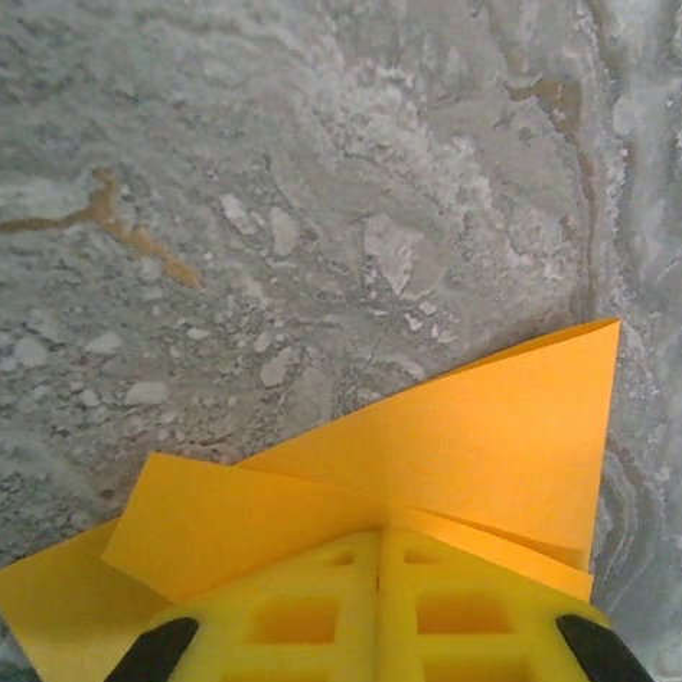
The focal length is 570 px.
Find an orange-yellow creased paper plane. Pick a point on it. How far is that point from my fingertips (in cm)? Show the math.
Where the fingertips would meet: pixel (372, 559), depth ≈ 9.3 cm
Orange-yellow creased paper plane: pixel (480, 460), depth ≈ 9.5 cm
Ahead = object depth - fingertip depth = 9.5 - 9.3 = 0.2 cm
Right of the fingertips ≈ 1.8 cm
Down from the fingertips ≈ -1.6 cm
Total distance = sqrt(ahead^2 + right^2 + down^2) = sqrt(0.2^2 + 1.8^2 + (-1.6)^2) = 2.4 cm
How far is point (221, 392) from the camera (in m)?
0.069
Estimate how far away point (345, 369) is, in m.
0.077
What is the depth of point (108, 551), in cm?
6.7
